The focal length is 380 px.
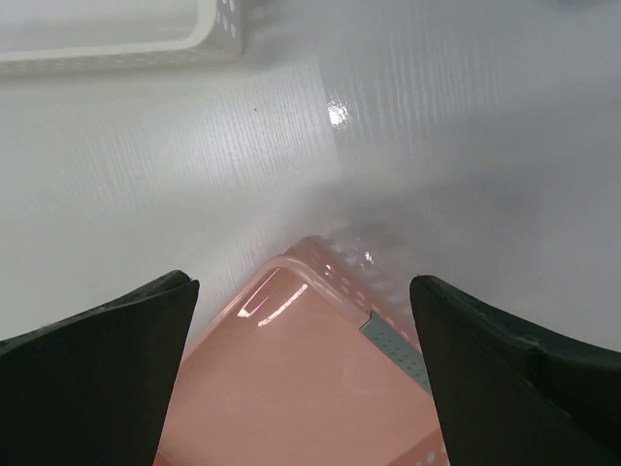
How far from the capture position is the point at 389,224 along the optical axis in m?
0.287

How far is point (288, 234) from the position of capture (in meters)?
0.300

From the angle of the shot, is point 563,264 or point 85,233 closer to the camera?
point 563,264

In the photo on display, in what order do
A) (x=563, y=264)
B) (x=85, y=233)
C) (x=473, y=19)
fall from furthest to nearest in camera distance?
(x=85, y=233)
(x=563, y=264)
(x=473, y=19)

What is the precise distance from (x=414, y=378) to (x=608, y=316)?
0.170m

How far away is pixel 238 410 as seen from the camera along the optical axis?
0.350 meters

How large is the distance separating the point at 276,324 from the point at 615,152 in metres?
0.277

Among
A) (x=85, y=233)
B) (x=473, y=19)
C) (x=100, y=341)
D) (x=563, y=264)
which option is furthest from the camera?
(x=85, y=233)

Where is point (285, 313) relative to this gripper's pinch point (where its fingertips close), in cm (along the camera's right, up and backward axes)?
(-1.6, -5.0, -16.8)

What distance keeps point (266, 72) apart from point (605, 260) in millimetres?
279

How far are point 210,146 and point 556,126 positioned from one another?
0.246 meters

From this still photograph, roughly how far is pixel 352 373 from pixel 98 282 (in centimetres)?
23.8

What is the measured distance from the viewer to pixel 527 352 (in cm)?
7.2

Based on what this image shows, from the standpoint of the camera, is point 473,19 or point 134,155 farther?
point 134,155

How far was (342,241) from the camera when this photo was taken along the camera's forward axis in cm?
29.5

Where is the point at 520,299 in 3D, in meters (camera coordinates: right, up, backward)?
(0.161, -0.052, -0.286)

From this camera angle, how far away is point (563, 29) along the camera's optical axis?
24.1 cm

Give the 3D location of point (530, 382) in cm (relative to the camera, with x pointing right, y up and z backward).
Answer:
(4.1, -2.8, -7.0)

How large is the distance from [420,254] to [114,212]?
25.3 centimetres

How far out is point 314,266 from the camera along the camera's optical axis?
0.221 m

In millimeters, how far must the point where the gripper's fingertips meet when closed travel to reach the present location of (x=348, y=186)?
148

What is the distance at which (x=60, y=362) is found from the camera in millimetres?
69

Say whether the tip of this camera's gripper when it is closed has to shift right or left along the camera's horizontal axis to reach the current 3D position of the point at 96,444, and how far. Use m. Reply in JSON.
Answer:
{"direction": "left", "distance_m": 0.043}

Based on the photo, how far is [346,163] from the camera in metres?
0.281

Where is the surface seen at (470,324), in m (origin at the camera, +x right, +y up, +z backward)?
(0.041, -0.024, -0.096)

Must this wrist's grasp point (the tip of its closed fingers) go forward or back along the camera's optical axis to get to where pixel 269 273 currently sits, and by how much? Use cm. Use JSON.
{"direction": "forward", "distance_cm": 7.7}
